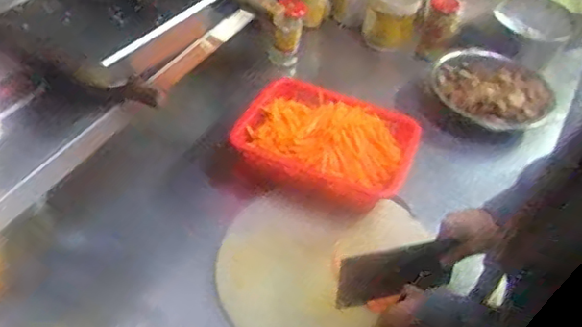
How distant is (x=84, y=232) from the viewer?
37.96 inches

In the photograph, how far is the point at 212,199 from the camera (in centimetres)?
104.9

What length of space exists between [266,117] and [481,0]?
65.9 centimetres

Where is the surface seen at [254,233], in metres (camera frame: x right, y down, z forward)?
(-0.064, 0.121, 1.053)

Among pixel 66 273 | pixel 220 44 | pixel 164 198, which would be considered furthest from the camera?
pixel 220 44

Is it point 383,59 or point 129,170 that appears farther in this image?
point 383,59

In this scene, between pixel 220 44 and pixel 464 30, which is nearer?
pixel 220 44

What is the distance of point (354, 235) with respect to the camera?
40.04 inches

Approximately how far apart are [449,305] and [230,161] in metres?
0.43

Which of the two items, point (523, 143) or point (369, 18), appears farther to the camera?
point (369, 18)

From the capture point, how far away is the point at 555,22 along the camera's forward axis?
1.44m

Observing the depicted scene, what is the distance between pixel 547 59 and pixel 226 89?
0.78 m

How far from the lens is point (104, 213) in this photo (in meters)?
0.98

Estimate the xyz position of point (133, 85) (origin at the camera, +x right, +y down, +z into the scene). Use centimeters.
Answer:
(-19.2, -9.5, 73.5)

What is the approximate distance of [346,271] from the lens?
912 millimetres

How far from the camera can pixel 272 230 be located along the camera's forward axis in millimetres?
1050

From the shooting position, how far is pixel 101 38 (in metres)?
0.91

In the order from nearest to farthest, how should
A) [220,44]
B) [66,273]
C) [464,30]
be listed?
[66,273], [220,44], [464,30]

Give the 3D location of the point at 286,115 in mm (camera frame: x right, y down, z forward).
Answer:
(-8, -84, 1072)

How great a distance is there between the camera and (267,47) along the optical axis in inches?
49.15

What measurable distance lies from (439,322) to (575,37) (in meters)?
0.92

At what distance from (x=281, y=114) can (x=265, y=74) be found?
229 mm

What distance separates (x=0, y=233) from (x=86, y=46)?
305mm
